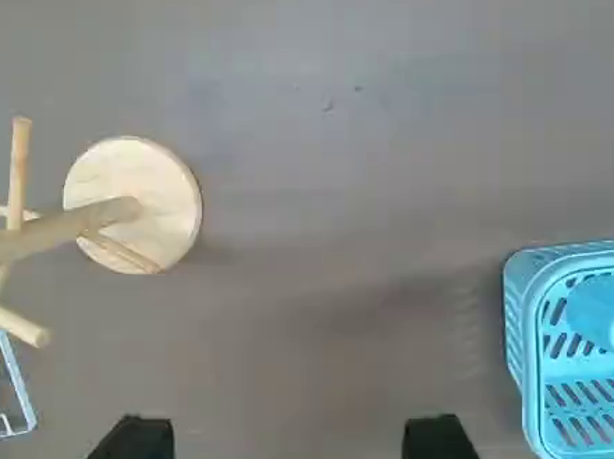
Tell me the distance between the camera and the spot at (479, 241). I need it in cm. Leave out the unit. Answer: 58.2
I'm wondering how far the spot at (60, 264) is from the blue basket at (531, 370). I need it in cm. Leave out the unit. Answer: 50.7
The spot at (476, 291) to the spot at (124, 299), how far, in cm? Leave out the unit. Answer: 39.9
